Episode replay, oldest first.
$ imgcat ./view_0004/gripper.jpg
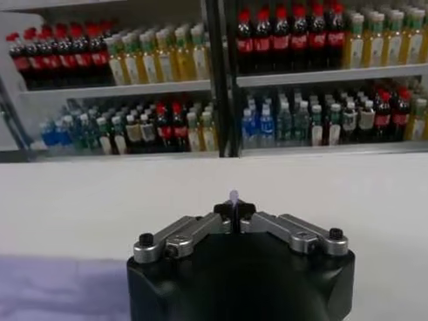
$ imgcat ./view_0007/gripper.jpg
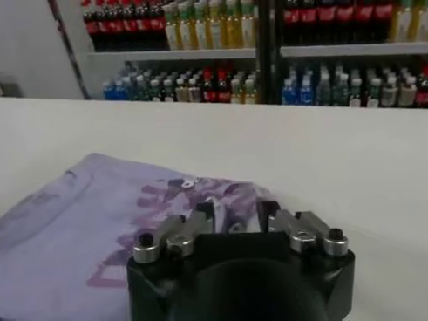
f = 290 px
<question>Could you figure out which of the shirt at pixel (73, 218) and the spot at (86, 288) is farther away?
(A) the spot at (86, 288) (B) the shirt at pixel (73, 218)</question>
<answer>B</answer>
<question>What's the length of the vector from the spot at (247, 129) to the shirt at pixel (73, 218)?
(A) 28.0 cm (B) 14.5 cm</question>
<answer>A</answer>
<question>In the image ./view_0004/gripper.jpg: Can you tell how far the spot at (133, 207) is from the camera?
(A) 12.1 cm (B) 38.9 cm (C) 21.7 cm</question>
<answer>B</answer>
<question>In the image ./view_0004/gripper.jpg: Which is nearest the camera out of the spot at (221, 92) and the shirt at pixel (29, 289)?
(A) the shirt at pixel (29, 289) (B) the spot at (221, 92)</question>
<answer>A</answer>
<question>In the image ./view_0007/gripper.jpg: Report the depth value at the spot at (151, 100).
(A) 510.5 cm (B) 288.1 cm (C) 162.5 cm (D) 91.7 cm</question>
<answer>C</answer>
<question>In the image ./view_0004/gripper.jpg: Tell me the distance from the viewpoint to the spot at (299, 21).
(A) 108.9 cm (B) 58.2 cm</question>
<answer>A</answer>
